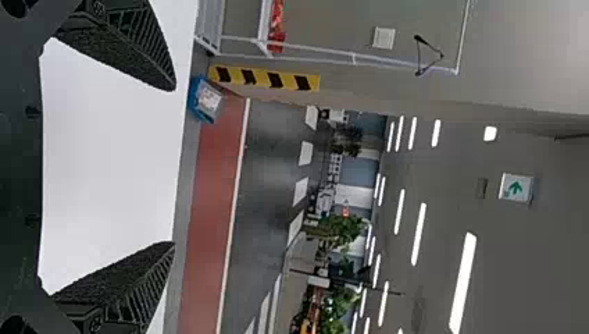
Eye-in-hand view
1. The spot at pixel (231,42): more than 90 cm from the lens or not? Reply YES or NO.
YES
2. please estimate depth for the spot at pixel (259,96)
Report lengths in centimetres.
258.9
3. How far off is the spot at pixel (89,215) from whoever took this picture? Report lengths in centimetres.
32.1
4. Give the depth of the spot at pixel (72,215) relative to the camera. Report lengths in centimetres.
30.1
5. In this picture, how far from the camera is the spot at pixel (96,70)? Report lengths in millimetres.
302
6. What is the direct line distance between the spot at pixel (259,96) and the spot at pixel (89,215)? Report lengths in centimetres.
236.0
